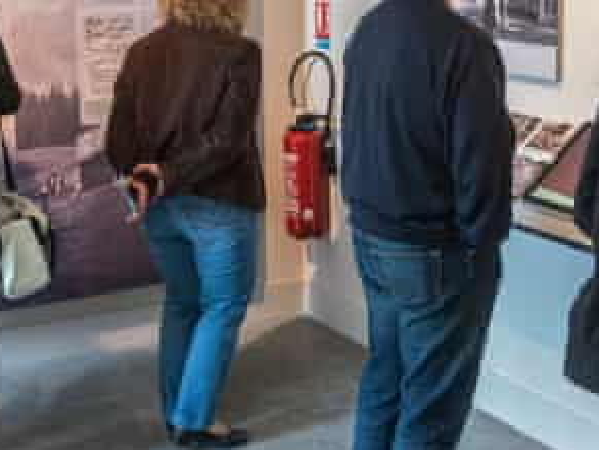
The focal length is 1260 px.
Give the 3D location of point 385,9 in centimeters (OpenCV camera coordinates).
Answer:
(18, -46, 266)

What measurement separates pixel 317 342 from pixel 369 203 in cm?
230

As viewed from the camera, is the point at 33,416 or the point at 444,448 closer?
the point at 444,448

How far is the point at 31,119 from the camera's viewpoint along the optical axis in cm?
466

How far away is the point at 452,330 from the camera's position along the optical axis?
2.73m

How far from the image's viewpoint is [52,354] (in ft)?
15.8

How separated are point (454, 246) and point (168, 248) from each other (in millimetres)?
1317

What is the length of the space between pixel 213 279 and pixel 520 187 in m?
0.94

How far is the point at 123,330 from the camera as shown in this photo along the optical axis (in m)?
4.97

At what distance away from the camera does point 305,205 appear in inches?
193

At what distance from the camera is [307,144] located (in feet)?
15.6

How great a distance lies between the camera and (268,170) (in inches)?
208

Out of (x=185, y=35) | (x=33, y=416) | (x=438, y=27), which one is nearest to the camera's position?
(x=438, y=27)

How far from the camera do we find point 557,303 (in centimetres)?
389

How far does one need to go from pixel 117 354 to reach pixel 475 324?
2.31m

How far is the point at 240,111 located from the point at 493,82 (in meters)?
1.14

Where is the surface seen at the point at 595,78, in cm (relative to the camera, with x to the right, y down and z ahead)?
(86, -42, 359)

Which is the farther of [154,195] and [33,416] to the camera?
[33,416]

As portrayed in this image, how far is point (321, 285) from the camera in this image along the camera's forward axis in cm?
521

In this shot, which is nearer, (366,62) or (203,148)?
(366,62)

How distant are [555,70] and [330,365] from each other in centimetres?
152

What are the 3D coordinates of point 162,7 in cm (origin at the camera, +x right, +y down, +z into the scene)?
(-39, -63, 361)

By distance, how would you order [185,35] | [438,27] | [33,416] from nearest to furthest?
[438,27], [185,35], [33,416]
